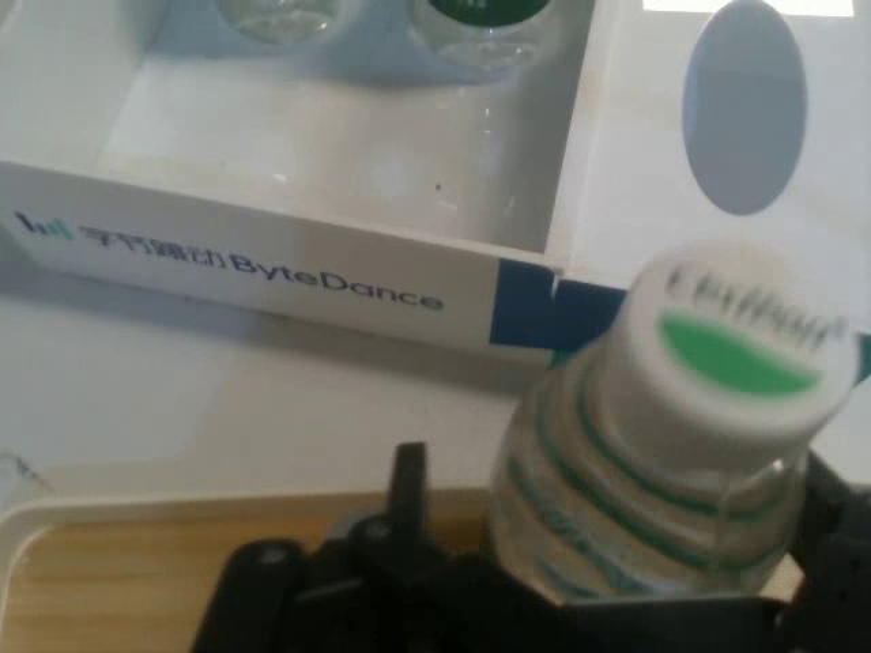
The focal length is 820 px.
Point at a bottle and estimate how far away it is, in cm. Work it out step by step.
Position in the image: (270, 21)
Edges: (227, 22), (332, 22)
Size in the image = 332 - 227 = 105 px
Actual size ≈ 4.6 cm
Distance from the camera = focal length · actual size / size in the image = 820 · 4.6 / 105 = 35.9 cm
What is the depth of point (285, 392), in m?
0.308
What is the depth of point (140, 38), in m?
0.364
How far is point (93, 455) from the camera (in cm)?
29.7
